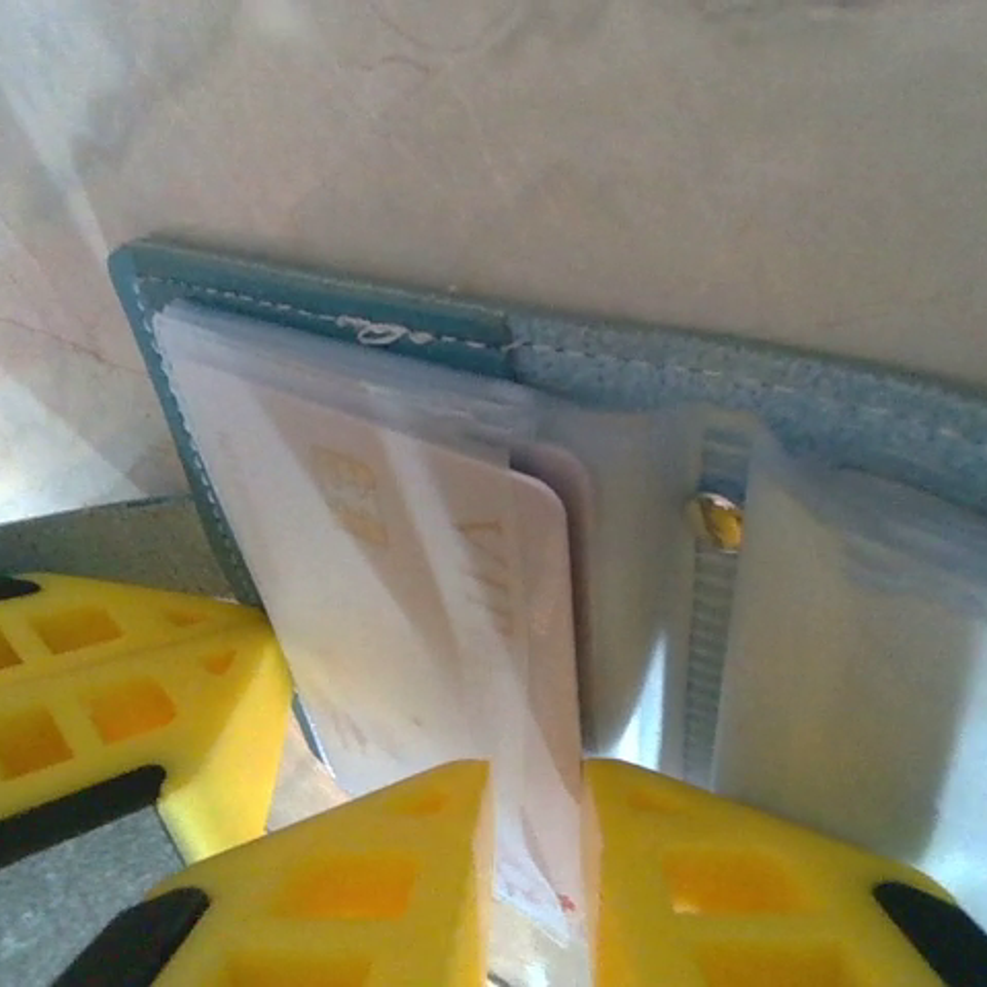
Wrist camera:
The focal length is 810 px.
Prompt: gripper-frame offset to the pale credit card at (467, 597)?
(A) left 0.7cm; down 2.6cm; forward 0.3cm (B) left 0.7cm; up 2.6cm; forward 0.3cm
Response: B

Prompt: How far ahead of the fingertips, in the direction they point, is the card holder at (348, 309)?
Response: 1.2cm

Prompt: How far do I shift left or right to line up with the card holder at (348, 309)?
Response: left 1.9cm

